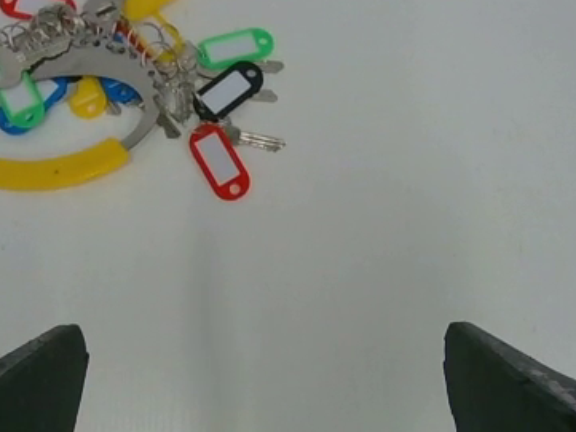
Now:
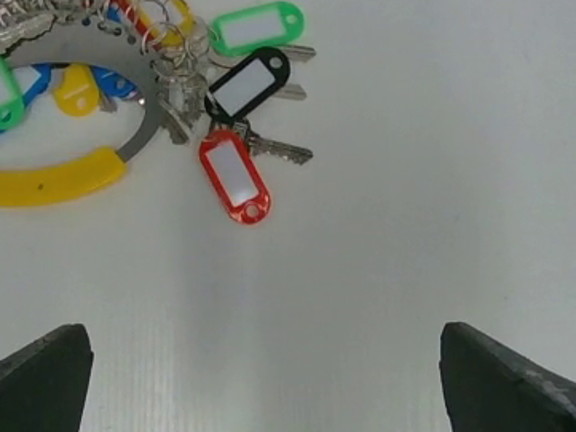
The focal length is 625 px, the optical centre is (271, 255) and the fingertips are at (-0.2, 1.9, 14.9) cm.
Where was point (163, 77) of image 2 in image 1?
[159, 84]
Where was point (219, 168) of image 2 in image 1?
[206, 154]
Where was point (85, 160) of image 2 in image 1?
[94, 149]
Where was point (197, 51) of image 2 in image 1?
[187, 66]
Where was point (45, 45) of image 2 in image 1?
[63, 62]
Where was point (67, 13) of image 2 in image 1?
[81, 38]
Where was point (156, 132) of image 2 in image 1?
[153, 128]
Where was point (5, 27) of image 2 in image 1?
[30, 49]
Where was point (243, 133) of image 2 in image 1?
[225, 127]
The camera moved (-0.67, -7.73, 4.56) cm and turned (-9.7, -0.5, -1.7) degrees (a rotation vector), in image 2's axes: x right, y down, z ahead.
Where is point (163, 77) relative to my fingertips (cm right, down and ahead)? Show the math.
In image 1: (159, 84)
Lens distortion: small
Without the rotation = (159, 84) rotated by (9.7, 0.5, 1.7) degrees = (165, -40)
Parallax in y = -40 - 77 = -117 px
Pixels from centre = -40 - 255 = -295 px
Depth = (focal length * move down - pixels from centre * move ahead) / parallax = (625 * (-7.73) - (-295) * 4.56) / (-117) = (-4831.25 - (-1345.2)) / (-117) = -3486.05 / (-117) = 29.8 cm
Right of the camera = (x - centre x) * depth / focal length = (163 - 271) * 29.8 / 625 = -5.1 cm
Down from the camera = (y - centre y) * depth / focal length = (77 - 255) * 29.8 / 625 = -8.5 cm
Offset = (right, down, depth) - fingertips = (-5.1, -8.5, 29.8) - (-0.2, 1.9, 14.9) = (-4.9, -10.4, 14.9) cm
Would closing now pinch that exact spot? no
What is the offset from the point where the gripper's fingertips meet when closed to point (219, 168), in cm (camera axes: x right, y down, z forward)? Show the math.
In image 1: (206, 154)
Lens distortion: small
Without the rotation = (206, 154) rotated by (9.7, 0.5, 1.7) degrees = (214, 39)
Parallax in y = 39 - 168 = -129 px
Pixels from centre = 39 - 255 = -216 px
Depth = (focal length * move down - pixels from centre * move ahead) / parallax = (625 * (-7.73) - (-216) * 4.56) / (-129) = (-4831.25 - (-984.96)) / (-129) = -3846.29 / (-129) = 29.8 cm
Right of the camera = (x - centre x) * depth / focal length = (219 - 271) * 29.8 / 625 = -2.5 cm
Down from the camera = (y - centre y) * depth / focal length = (168 - 255) * 29.8 / 625 = -4.1 cm
Offset = (right, down, depth) - fingertips = (-2.5, -4.1, 29.8) - (-0.2, 1.9, 14.9) = (-2.3, -6.0, 14.9) cm
Would closing now pinch that exact spot? no
